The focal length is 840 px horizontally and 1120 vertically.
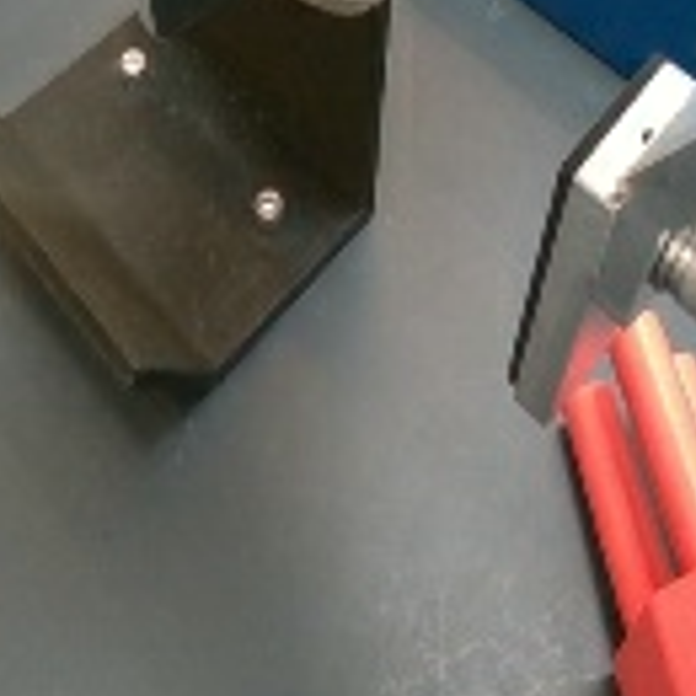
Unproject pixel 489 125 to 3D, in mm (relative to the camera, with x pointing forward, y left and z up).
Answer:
(325, -55, 65)

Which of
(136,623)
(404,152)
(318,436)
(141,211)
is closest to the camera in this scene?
(136,623)

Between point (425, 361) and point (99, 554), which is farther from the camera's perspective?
point (425, 361)

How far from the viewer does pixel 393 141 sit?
1.047ft

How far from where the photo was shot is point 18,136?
0.301 meters

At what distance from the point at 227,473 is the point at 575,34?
20.1 centimetres

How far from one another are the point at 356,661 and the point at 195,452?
2.73 inches

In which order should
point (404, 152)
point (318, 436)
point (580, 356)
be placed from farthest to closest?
point (404, 152), point (318, 436), point (580, 356)

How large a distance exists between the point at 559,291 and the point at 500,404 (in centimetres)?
14.6

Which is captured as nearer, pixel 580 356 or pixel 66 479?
pixel 580 356

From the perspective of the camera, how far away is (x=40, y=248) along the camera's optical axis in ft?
0.799

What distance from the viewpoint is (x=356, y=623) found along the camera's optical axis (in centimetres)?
24.2

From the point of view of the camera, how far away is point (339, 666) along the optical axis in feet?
0.776

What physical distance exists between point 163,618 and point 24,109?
0.159 meters

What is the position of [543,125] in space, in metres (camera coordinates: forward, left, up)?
(0.326, -0.076, 0.065)

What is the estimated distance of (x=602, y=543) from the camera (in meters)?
0.244

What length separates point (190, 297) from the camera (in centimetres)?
27.7

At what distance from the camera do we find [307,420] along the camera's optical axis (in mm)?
268

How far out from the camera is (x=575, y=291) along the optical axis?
0.127 metres

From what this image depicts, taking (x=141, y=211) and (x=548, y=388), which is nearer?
(x=548, y=388)

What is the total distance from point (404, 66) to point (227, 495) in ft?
0.511

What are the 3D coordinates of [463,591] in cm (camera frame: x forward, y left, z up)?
(24.7, -3.3, -5.3)

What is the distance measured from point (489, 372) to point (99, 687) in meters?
0.141
